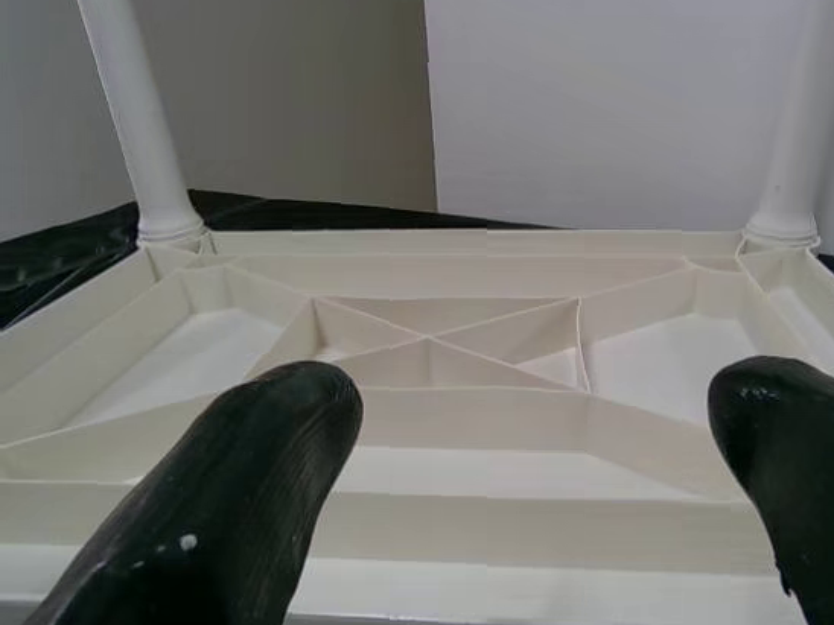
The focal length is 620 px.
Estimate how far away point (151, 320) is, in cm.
37.5
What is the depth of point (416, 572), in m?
0.178
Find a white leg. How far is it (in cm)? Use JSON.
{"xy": [168, 216], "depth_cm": 45.4}
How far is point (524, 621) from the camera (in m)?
0.162
